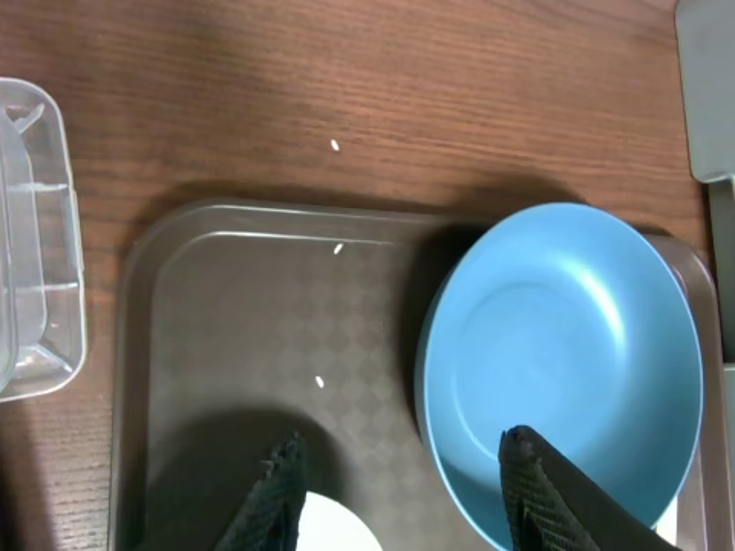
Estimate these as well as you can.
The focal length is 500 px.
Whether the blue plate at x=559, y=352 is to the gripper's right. Yes
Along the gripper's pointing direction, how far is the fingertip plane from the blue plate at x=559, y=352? 20.4 centimeters
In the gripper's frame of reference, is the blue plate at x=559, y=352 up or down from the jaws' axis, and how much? Down: 11.9 centimeters
